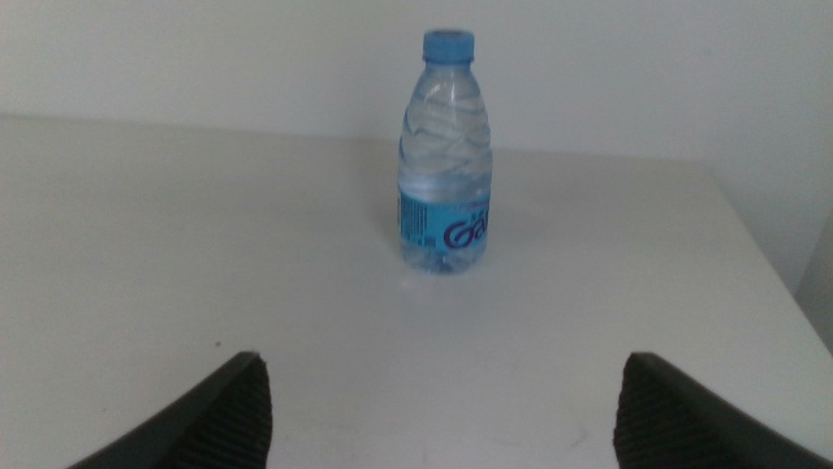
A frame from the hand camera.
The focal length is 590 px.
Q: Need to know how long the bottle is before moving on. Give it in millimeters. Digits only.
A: 163
